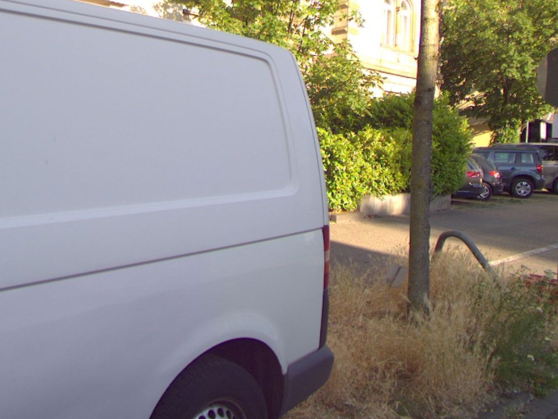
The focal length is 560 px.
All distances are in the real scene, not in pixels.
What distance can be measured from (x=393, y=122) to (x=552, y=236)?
5074mm

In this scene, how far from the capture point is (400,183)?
41.5 feet

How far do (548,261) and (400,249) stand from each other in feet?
6.28

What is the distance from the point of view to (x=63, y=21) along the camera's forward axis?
163 cm

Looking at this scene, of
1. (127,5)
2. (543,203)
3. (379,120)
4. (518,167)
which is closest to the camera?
(127,5)

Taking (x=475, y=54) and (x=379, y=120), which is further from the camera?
(x=475, y=54)

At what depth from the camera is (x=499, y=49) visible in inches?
999

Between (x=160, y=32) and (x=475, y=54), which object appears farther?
(x=475, y=54)

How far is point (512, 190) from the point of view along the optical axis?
22239 millimetres

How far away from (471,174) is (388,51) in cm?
869

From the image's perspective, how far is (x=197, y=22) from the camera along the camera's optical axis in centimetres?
208

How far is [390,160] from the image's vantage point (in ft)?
40.4

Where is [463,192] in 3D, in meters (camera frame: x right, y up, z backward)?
(4.99, 0.52, -16.56)

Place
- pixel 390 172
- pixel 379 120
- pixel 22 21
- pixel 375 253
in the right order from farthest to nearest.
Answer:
pixel 379 120 → pixel 390 172 → pixel 375 253 → pixel 22 21

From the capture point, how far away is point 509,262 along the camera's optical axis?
8.12 metres

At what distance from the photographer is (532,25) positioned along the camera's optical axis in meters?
23.5

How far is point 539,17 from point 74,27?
31.7 m

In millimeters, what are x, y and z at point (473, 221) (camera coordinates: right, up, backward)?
(3853, -187, -12195)

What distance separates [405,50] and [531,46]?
5291mm

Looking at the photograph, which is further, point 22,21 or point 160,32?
point 160,32

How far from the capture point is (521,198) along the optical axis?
18791mm

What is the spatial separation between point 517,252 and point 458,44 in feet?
67.8

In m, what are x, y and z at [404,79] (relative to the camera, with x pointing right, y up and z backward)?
(5.19, 5.32, -24.43)
